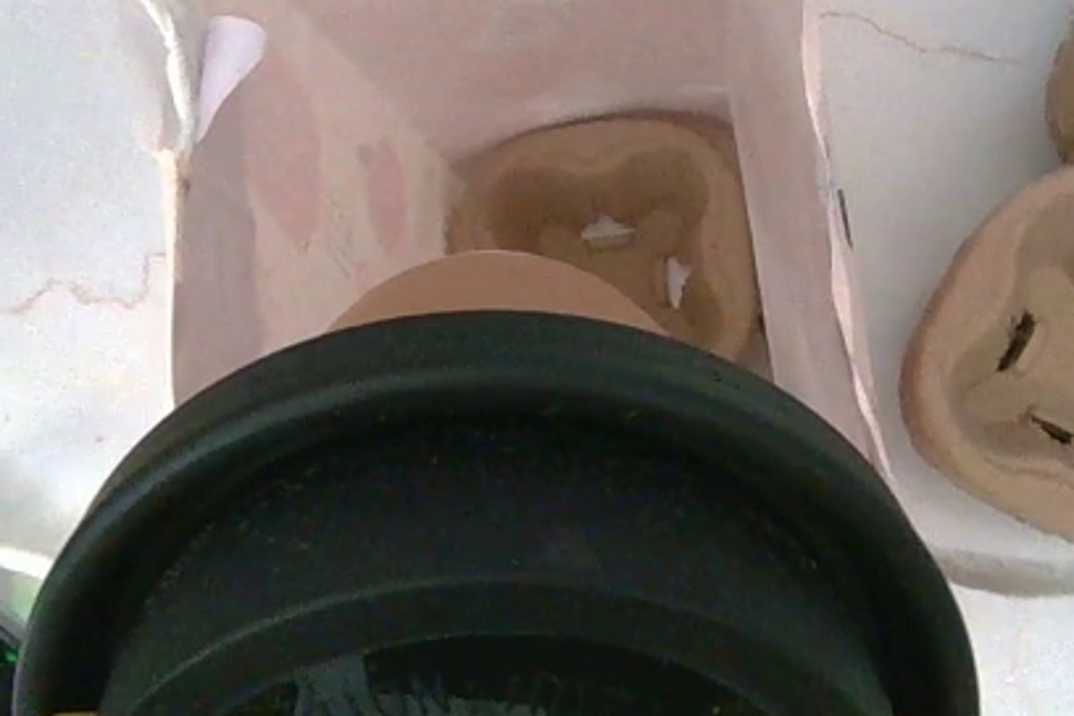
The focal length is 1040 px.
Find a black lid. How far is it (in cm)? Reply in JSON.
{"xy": [498, 640], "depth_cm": 7.1}
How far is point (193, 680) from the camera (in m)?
0.069
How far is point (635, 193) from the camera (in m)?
0.391
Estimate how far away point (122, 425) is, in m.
0.470
